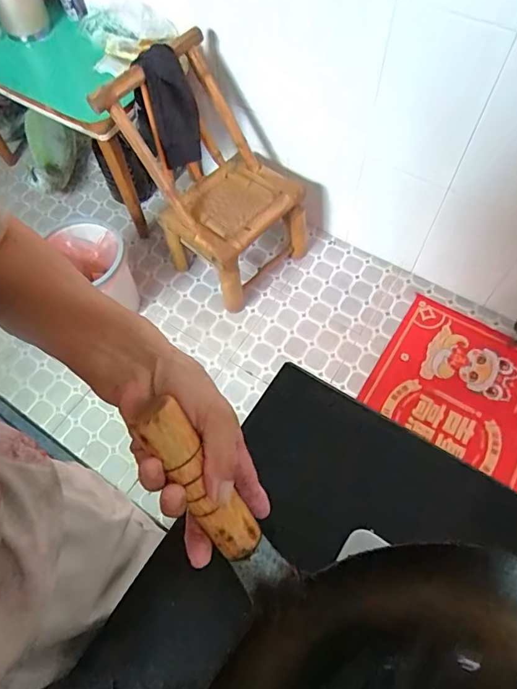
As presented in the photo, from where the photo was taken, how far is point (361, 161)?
4.611 ft

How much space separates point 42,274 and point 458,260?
1.43m

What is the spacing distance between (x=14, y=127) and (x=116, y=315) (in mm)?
1714

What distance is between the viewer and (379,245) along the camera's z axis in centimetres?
156.1

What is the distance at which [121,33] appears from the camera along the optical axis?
1184 millimetres

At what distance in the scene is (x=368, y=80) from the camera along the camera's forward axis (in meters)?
1.11

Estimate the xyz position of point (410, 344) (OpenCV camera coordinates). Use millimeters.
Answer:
(473, -1, 1416)

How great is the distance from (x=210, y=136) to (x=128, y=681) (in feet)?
4.10

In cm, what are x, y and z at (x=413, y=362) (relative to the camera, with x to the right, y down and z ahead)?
(47.7, 5.4, 140.0)

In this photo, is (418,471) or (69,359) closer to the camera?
(69,359)

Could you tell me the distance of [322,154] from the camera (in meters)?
1.41

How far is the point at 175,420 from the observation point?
287mm

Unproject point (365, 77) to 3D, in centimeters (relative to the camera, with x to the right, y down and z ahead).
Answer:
(25.9, -64.8, 109.8)

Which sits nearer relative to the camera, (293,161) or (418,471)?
(418,471)

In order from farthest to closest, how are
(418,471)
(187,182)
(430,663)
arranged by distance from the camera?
(187,182) → (418,471) → (430,663)

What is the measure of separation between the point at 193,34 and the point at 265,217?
0.47 meters

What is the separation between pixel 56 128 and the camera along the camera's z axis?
162.1 cm

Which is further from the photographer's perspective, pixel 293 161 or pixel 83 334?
pixel 293 161

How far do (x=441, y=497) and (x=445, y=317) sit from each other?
1053 mm

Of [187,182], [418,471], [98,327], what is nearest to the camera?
[98,327]

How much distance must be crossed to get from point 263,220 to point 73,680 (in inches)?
42.69

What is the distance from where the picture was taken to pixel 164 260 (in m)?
1.52

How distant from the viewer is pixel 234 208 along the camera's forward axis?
1.29 m
